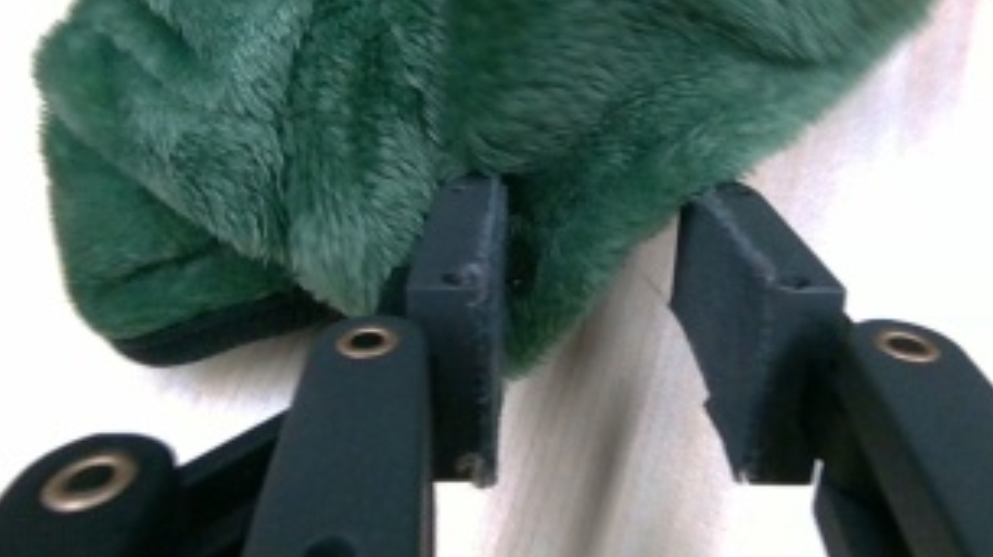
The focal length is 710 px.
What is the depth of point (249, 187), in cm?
11.5
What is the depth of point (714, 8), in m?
0.101
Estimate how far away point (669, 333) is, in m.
0.133
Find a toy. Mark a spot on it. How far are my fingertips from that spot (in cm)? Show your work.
Where the fingertips would meet: at (591, 232), depth ≈ 11.4 cm
Toy: at (493, 4), depth ≈ 10.9 cm
Forward = object depth - fingertip depth = 10.9 - 11.4 = -0.5 cm
Right of the fingertips ≈ -1.5 cm
Down from the fingertips ≈ -3.5 cm
Straight-line distance = sqrt(forward^2 + right^2 + down^2) = sqrt((-0.5)^2 + (-1.5)^2 + (-3.5)^2) = 3.8 cm
